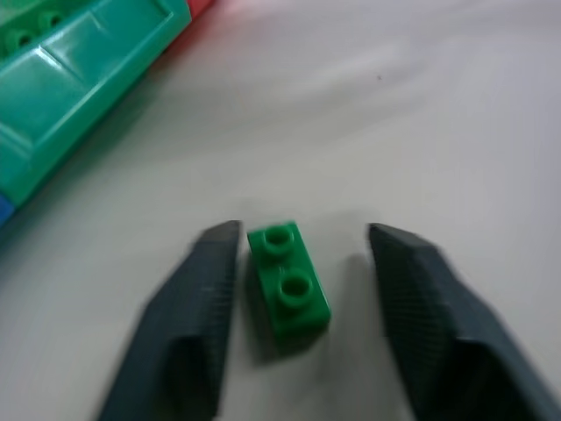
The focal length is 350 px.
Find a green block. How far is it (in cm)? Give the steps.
Position in the image: (294, 300)
Edge pixels: (274, 225), (305, 337)
Size in the image = sqrt((305 - 274)**2 + (337 - 225)**2) = 116 px
Physical size ~ 3.1 cm
Depth = focal length * physical size / size in the image = 350 * 3.1 / 116 = 9.4 cm
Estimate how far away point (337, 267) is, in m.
0.099
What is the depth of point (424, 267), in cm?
7.2
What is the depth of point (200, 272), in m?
0.072
